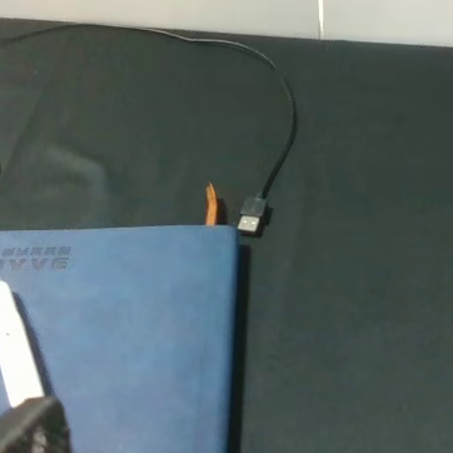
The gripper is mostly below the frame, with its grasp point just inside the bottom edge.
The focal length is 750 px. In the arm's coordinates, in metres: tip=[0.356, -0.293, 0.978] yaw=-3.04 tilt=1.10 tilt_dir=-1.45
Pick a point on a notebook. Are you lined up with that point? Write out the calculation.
Notebook: pixel (134, 363)
Going straight down, the gripper lands: below the picture
Error right in the picture: about -0.112 m
Error up in the picture: about 0.154 m
Picture right, in the arm's axes = (cos(yaw), sin(yaw)) = (cos(-3.04), sin(-3.04)) = (-0.995, -0.101)
Picture up, in the arm's axes = (-sin(yaw), cos(yaw)) = (0.101, -0.995)
Move = error right * picture right + error up * picture up = -0.112 * (-0.995, -0.101) + 0.154 * (0.101, -0.995) = (0.127, -0.142) m
Target = tip + move = (0.356, -0.293) + (0.127, -0.142) = (0.483, -0.435) m
Length of the move = sqrt(0.127^2 + (-0.142)^2) = 0.191 m
Lined up (within 0.02 m)? 0.191 >= 0.02, so no
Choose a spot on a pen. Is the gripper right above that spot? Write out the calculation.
Pen: pixel (11, 338)
Going straight down, the gripper lands: below the picture
Error right in the picture: about -0.177 m
Error up in the picture: about 0.170 m
Picture right, in the arm's axes = (cos(yaw), sin(yaw)) = (cos(-3.04), sin(-3.04)) = (-0.995, -0.101)
Picture up, in the arm's axes = (-sin(yaw), cos(yaw)) = (0.101, -0.995)
Move = error right * picture right + error up * picture up = -0.177 * (-0.995, -0.101) + 0.170 * (0.101, -0.995) = (0.193, -0.151) m
Target = tip + move = (0.356, -0.293) + (0.193, -0.151) = (0.549, -0.444) m
Length of the move = sqrt(0.193^2 + (-0.151)^2) = 0.245 m
Lined up (within 0.02 m)? 0.245 >= 0.02, so no
